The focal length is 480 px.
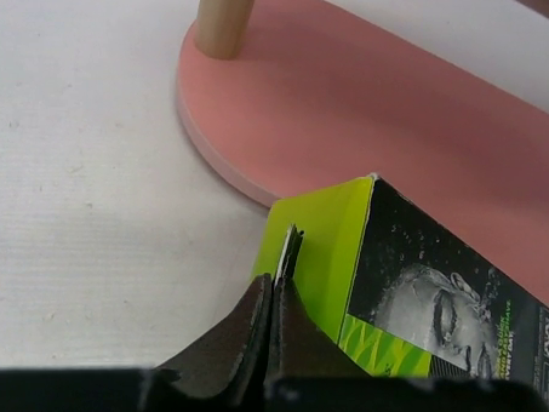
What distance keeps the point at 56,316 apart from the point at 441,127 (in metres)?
0.270

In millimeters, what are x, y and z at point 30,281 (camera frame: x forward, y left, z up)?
(238, 120, -38)

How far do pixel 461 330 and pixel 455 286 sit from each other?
0.61 inches

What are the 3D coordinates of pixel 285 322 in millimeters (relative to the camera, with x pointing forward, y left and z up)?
(101, -2, -25)

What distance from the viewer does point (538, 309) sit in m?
0.208

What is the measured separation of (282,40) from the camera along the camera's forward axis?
32.6 centimetres

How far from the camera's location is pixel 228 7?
27.0 centimetres

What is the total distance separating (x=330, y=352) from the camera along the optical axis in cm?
8.5

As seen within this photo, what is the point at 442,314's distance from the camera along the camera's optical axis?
16.0 cm

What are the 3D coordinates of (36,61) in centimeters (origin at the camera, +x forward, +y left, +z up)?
(29.8, 14.4, 8.8)

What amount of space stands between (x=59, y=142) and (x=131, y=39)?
9.4 centimetres

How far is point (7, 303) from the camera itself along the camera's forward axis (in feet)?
0.754

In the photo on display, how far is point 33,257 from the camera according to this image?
243 millimetres

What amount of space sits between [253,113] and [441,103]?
146 mm

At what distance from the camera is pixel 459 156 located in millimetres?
327

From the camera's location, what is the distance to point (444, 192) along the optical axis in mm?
307

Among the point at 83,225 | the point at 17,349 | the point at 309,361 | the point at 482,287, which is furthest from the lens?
the point at 83,225

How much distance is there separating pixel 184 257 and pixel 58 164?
3.44 inches

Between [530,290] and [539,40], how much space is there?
31.7 cm

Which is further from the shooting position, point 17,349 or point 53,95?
point 53,95

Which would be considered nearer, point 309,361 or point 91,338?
point 309,361

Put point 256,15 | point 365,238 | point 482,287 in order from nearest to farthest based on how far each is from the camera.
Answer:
1. point 365,238
2. point 482,287
3. point 256,15

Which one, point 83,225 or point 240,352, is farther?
point 83,225
